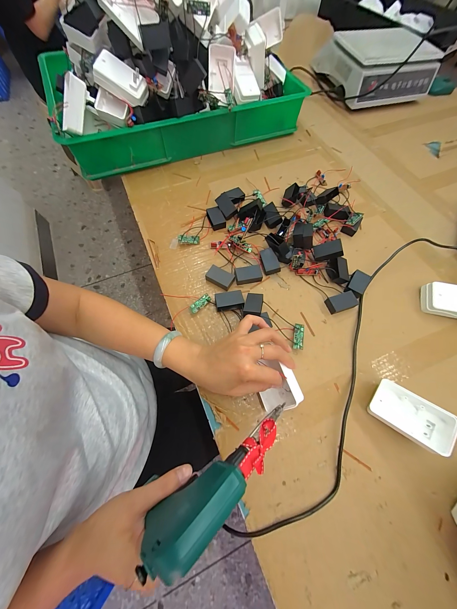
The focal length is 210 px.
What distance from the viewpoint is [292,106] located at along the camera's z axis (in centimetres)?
53.9

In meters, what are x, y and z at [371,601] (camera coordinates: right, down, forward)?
(0.163, 0.338, 0.238)

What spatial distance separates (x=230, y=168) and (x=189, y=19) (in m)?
0.256

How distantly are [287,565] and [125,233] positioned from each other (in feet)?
5.044

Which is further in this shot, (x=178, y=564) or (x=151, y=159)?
(x=151, y=159)

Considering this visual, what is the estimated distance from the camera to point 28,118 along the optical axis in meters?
1.818

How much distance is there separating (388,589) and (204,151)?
82.3cm

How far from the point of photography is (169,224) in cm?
44.8

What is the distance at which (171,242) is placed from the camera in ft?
1.411

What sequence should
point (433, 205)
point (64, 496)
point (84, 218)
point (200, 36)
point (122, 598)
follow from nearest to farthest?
point (64, 496) → point (200, 36) → point (433, 205) → point (122, 598) → point (84, 218)

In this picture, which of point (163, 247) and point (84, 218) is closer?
point (163, 247)

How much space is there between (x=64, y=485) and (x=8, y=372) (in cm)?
15.7

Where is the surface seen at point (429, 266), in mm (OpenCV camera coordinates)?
(413, -78, 429)

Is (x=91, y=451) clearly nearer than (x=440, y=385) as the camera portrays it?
Yes

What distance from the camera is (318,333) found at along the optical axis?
36.6 cm

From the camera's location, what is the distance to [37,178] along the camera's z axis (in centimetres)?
154.4

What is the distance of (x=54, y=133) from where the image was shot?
15.83 inches

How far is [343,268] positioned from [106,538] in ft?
1.611

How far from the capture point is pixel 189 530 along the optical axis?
0.163 m

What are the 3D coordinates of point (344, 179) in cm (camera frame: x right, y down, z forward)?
(28.9, -31.2, 52.1)

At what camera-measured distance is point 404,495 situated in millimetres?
279

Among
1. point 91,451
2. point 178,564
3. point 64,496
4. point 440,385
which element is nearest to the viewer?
point 178,564

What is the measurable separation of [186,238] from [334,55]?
84.4 centimetres
